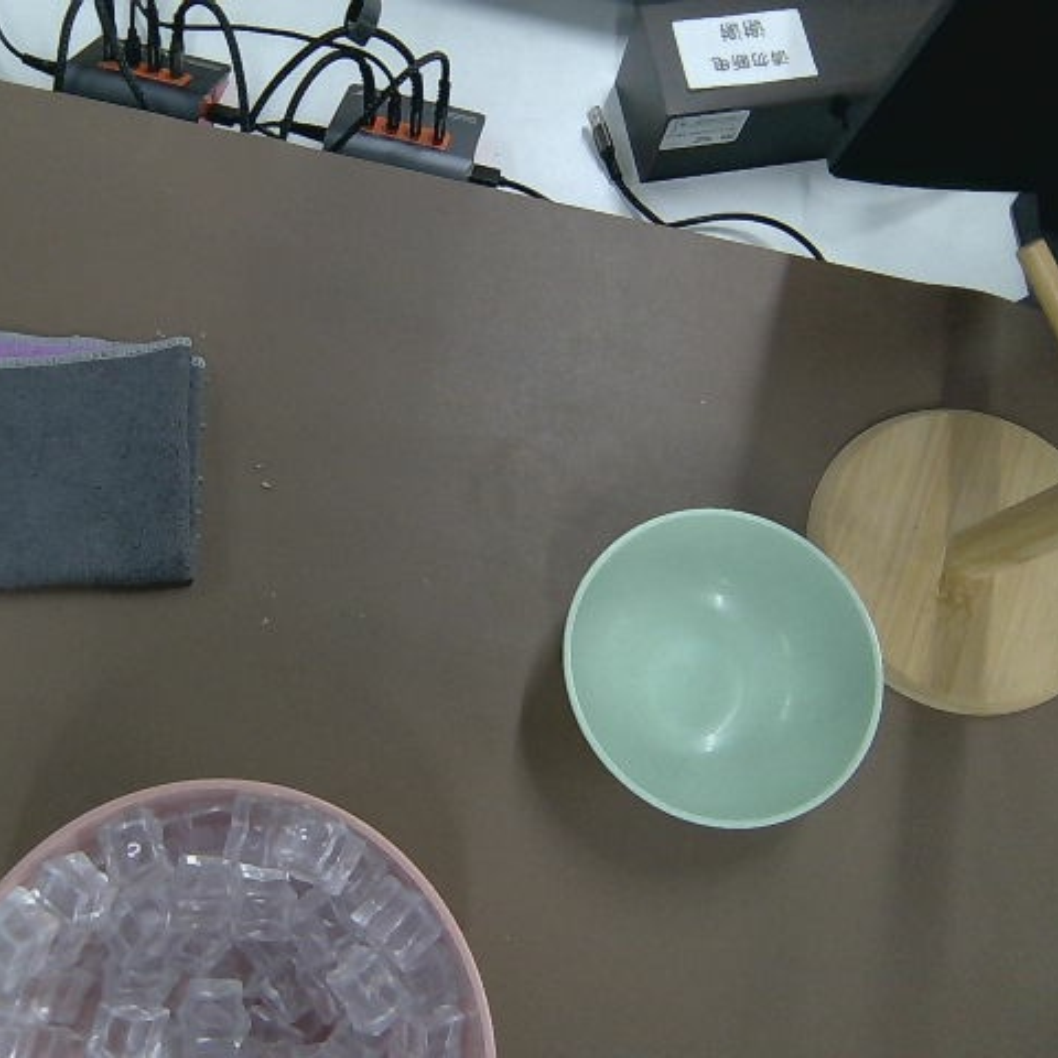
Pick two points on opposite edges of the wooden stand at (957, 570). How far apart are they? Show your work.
Actual size ≈ 14.8 cm
Opposite edges: (957, 413), (957, 710)
Size in the image = 710 − 413 = 297 px
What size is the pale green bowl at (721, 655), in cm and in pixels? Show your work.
Actual size ≈ 13.4 cm
Opposite edges: (722, 510), (722, 827)
Size in the image = 827 − 510 = 317 px
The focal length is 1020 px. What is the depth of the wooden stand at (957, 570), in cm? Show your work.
Depth = focal length × actual size / size in the image = 1020 × 14.8 / 297 = 50.8 cm
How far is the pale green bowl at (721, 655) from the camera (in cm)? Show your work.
Depth = focal length × actual size / size in the image = 1020 × 13.4 / 317 = 43.1 cm
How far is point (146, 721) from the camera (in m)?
0.474
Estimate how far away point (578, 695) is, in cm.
42.7
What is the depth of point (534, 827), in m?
0.464
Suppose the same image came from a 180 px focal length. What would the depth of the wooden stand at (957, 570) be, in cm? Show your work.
Depth = focal length × actual size / size in the image = 180 × 14.8 / 297 = 9.0 cm
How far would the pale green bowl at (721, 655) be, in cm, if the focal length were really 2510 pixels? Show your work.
Depth = focal length × actual size / size in the image = 2510 × 13.4 / 317 = 106.1 cm
